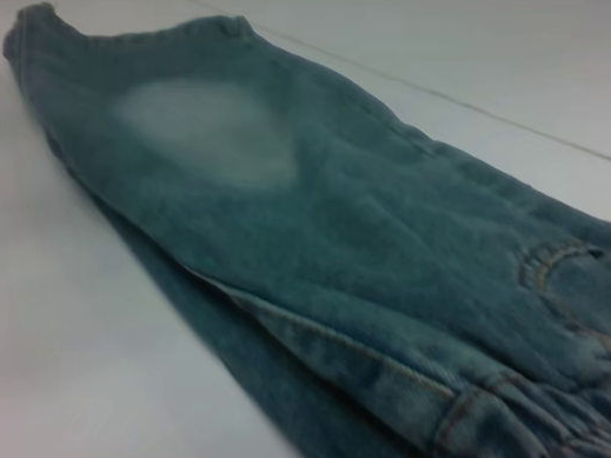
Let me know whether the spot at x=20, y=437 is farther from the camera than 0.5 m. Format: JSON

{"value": false}

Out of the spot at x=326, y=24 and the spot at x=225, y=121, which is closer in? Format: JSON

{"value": "spot at x=225, y=121"}

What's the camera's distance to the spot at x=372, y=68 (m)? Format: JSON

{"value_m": 0.547}

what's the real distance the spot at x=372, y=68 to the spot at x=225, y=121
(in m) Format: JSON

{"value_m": 0.167}

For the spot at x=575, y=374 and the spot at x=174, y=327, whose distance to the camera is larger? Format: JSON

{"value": "spot at x=174, y=327"}

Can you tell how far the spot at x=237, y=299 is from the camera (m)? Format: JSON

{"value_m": 0.279}

